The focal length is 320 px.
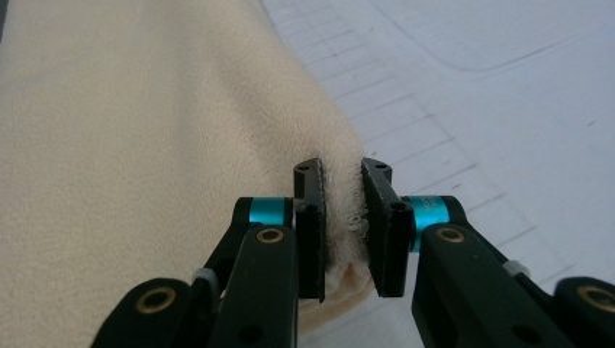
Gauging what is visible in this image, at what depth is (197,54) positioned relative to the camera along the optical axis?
0.202 meters

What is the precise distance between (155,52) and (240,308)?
0.232 metres

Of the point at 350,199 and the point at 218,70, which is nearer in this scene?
the point at 350,199

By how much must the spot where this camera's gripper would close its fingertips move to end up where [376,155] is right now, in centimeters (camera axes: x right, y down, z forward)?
(2.8, -1.6, 5.6)

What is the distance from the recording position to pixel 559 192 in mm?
146

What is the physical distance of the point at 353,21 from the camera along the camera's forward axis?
9.38 inches

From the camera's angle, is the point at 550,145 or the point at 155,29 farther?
the point at 155,29

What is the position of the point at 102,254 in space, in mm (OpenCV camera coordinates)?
(-95, 37, 145)

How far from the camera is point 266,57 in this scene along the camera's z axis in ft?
0.568

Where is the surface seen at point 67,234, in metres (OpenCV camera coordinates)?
(-0.121, 0.031, 0.158)

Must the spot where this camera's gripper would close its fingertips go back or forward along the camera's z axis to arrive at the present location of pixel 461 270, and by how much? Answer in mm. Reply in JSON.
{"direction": "back", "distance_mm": 54}

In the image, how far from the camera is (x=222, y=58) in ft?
0.610

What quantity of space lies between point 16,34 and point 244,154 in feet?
0.842

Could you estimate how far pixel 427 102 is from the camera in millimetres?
185

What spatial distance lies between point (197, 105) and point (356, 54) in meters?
0.111

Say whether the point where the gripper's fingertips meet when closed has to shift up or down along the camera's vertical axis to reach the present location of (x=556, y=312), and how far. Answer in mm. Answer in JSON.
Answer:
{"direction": "down", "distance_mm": 18}

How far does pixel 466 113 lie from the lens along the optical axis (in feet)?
0.584

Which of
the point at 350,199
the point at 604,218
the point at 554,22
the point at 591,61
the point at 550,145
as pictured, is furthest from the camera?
the point at 554,22

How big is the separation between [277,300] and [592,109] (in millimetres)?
208

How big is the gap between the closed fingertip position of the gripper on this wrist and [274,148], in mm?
44

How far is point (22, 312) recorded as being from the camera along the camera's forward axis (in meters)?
0.140

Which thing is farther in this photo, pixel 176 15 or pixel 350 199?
pixel 176 15

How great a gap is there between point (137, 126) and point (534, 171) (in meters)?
0.221

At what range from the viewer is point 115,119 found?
0.198m

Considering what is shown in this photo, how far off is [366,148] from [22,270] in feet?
0.592

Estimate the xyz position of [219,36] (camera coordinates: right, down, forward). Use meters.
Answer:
(-0.054, -0.085, 0.194)

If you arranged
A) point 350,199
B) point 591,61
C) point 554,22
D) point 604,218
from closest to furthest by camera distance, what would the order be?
1. point 350,199
2. point 604,218
3. point 591,61
4. point 554,22
